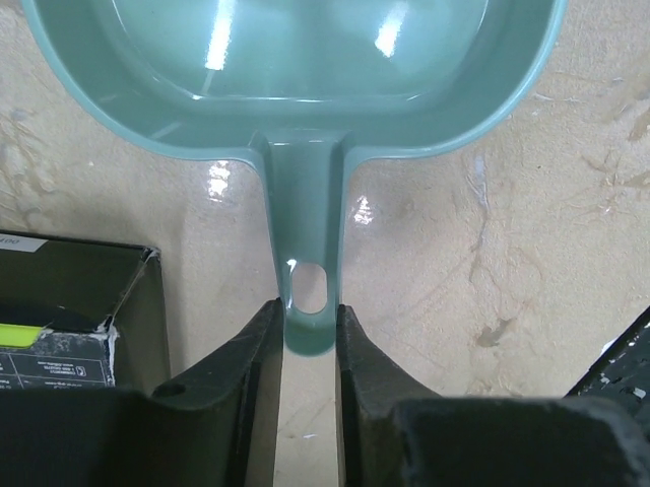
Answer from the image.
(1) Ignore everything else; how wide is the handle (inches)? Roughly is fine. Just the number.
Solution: 1
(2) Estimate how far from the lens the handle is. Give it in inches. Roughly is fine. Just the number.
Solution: 5
